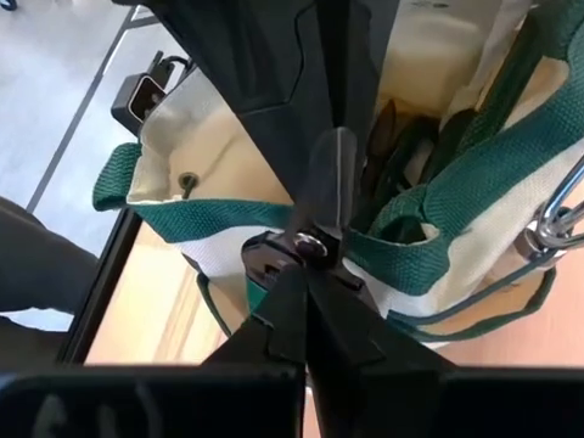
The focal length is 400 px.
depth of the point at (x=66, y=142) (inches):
79.1
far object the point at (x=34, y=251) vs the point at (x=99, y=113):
point at (x=99, y=113)
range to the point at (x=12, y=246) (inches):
27.0
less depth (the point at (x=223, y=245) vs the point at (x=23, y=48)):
point at (x=223, y=245)
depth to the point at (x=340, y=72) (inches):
3.3
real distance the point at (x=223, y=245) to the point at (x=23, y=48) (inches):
135.0
